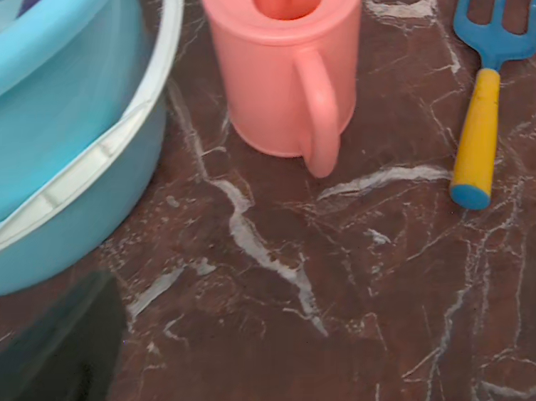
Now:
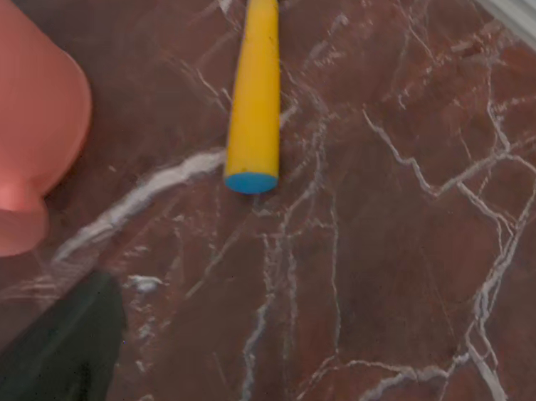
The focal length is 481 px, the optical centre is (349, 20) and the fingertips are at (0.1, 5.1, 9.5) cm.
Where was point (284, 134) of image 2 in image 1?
[494, 175]
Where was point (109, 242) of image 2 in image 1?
[357, 200]
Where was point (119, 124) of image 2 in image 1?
[371, 124]
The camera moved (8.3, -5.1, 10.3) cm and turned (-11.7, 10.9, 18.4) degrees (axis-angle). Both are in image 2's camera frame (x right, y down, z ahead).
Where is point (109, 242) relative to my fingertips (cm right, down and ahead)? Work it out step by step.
Match in image 1: (357, 200)
Lens distortion: small
With the camera's turn undone = (357, 200) rotated by (11.7, -10.9, -18.4) degrees = (307, 100)
Shift in x = 307 - 109 = 198 px
Pixels from centre = 307 - 349 = -42 px
Depth = (focal length × move right - pixels from centre × move ahead) / shift = (481 × 8.3 - (-42) × 10.3) / 198 = (3992.3 - (-432.6)) / 198 = 4424.9 / 198 = 22.3 cm
Right of the camera ≈ -11.1 cm
Down from the camera ≈ 9.6 cm
From the fingertips = (right, down, depth) - fingertips = (-11.1, 9.6, 22.3) - (0.1, 5.1, 9.5) = (-11.2, 4.5, 12.8) cm
Would closing now pinch that exact spot? no
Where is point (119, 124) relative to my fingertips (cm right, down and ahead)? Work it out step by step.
Match in image 1: (371, 124)
Lens distortion: small
With the camera's turn undone = (371, 124) rotated by (11.7, -10.9, -18.4) degrees = (297, 28)
Shift in x = 297 - 119 = 178 px
Pixels from centre = 297 - 349 = -52 px
Depth = (focal length × move right - pixels from centre × move ahead) / shift = (481 × 8.3 - (-52) × 10.3) / 178 = (3992.3 - (-535.6)) / 178 = 4527.9 / 178 = 25.4 cm
Right of the camera ≈ -12.2 cm
Down from the camera ≈ 5.1 cm
From the fingertips = (right, down, depth) - fingertips = (-12.2, 5.1, 25.4) - (0.1, 5.1, 9.5) = (-12.3, 0.0, 15.9) cm
Would closing now pinch that exact spot? no
